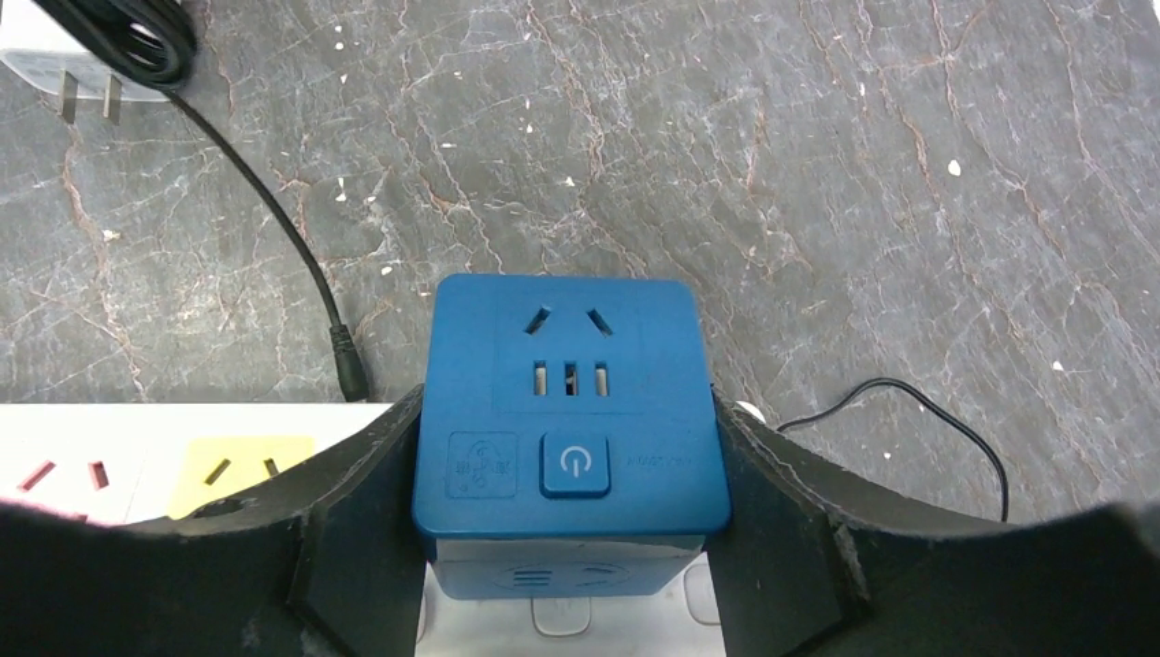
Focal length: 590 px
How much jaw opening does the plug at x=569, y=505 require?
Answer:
0.058 m
